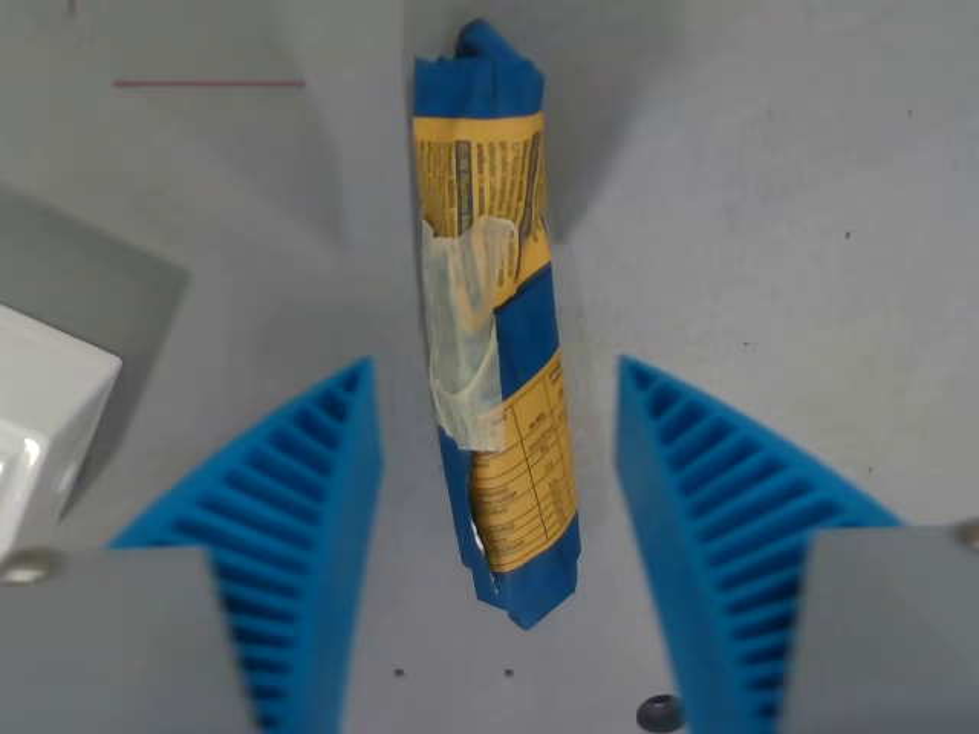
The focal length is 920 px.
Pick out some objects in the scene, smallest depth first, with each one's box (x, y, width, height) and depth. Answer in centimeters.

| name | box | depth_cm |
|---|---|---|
| blue and yellow wrapper | [413, 21, 167, 607] | 19.5 |
| white box | [0, 306, 121, 249] | 23.2 |

